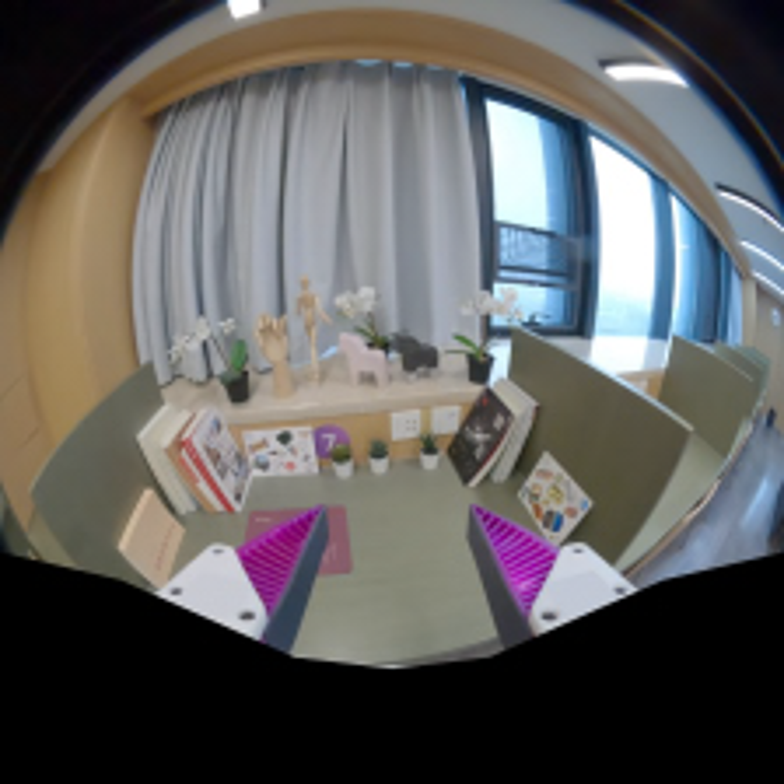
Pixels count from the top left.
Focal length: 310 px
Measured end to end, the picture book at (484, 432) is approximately 0.25 m.
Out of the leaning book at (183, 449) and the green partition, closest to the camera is the green partition.
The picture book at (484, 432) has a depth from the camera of 0.81 m.
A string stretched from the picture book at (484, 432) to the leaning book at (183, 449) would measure 0.80 m.
